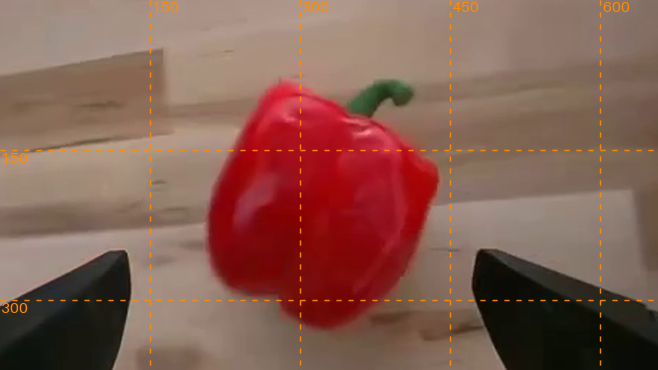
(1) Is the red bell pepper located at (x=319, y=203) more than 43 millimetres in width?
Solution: yes
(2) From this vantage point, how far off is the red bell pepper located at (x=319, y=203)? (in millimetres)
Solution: about 161 millimetres
